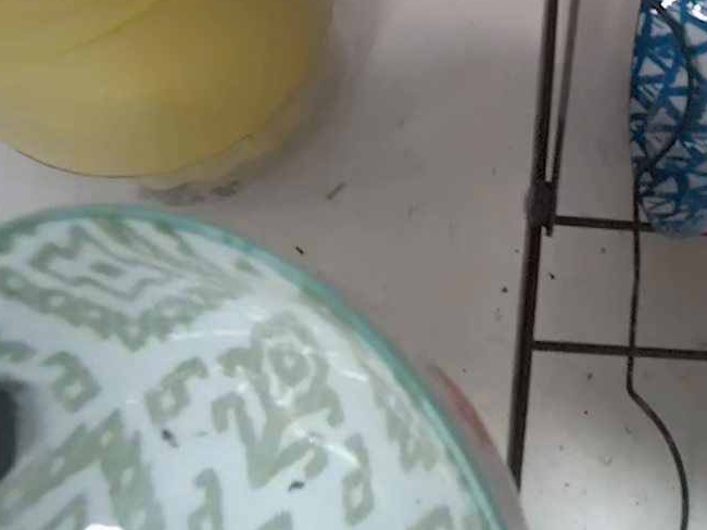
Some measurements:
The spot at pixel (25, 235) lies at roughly 0.114 m from the camera.
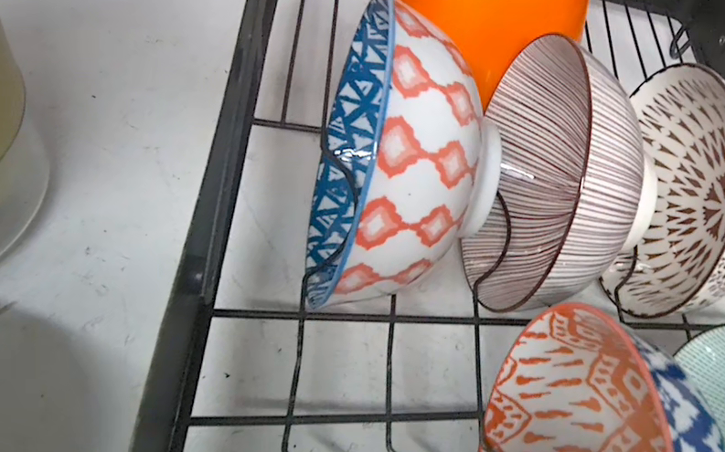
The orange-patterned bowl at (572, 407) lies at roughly 0.235 m from the camera.
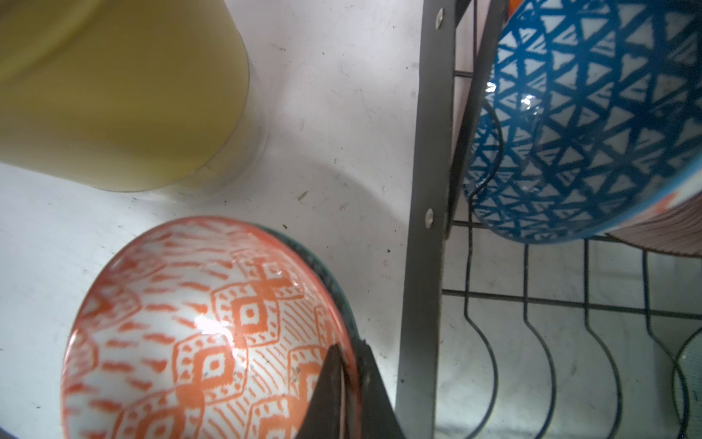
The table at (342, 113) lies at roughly 0.176 m from the camera.
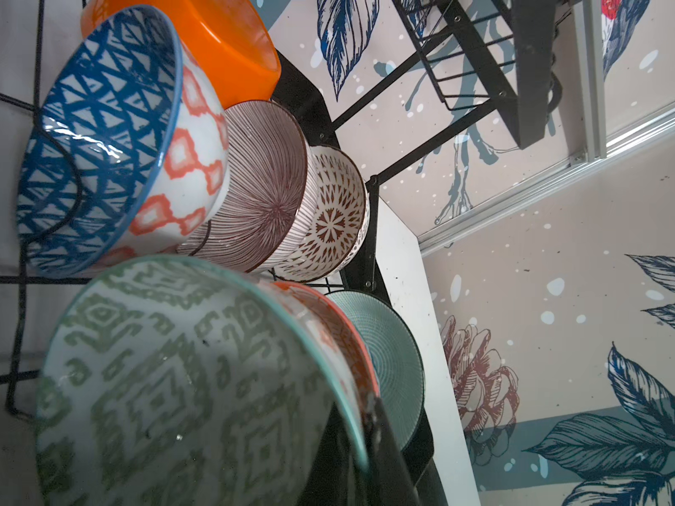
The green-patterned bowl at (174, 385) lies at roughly 0.132 m from the camera.
